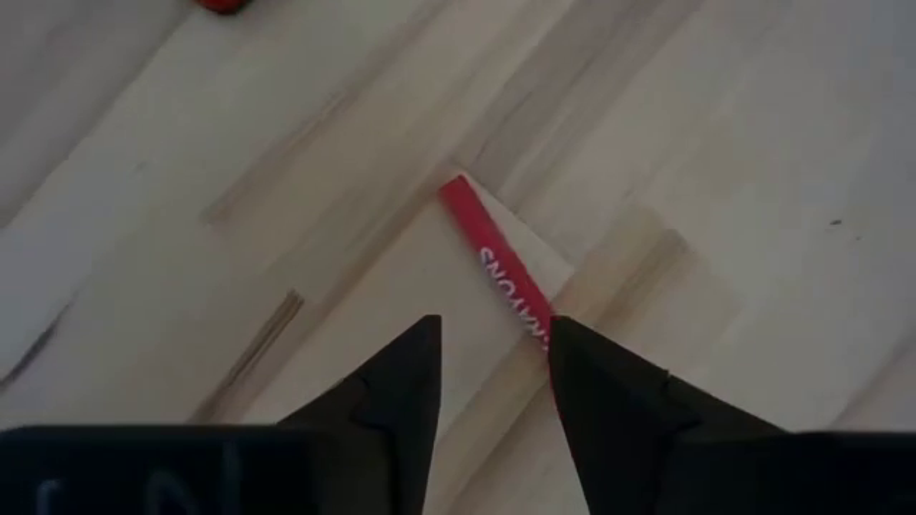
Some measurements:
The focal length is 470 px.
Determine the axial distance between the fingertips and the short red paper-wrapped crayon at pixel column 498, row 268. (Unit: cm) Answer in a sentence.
In the pointing direction, the distance still to close between the jaws and the short red paper-wrapped crayon at pixel column 498, row 268 is 1.7 centimeters.
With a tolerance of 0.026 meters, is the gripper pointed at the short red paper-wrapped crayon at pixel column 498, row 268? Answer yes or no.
yes
